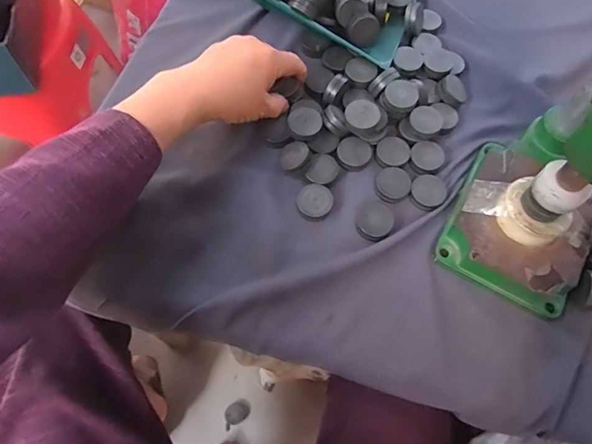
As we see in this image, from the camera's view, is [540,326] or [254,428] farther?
[254,428]

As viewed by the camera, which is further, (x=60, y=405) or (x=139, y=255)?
(x=60, y=405)

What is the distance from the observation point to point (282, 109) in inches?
17.07

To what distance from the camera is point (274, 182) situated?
426mm

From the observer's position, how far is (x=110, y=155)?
1.075 ft

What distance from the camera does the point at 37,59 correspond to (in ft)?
2.525

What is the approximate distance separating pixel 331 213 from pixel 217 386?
53.4 cm

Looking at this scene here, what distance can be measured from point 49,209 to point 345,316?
232 millimetres

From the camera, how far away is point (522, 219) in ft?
1.219

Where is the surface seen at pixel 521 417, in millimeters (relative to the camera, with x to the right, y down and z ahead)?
(176, 152, 357)

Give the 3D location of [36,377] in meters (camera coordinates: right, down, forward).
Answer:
(-0.234, 0.140, 0.431)

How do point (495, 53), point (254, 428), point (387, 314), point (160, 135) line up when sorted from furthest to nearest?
point (254, 428) > point (495, 53) > point (387, 314) > point (160, 135)

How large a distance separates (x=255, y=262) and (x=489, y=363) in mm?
208

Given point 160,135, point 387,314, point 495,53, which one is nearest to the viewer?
point 160,135

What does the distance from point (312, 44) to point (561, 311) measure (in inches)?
14.20

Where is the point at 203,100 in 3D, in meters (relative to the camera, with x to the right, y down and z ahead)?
(-0.073, -0.096, 0.360)

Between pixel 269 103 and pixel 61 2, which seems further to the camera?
pixel 61 2

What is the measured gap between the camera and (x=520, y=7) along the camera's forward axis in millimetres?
563

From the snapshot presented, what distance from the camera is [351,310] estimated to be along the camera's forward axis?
1.264 ft

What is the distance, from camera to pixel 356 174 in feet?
1.447

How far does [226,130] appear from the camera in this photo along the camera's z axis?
451 mm

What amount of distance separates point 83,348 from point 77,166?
220 mm

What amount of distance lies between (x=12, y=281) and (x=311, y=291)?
0.700 feet
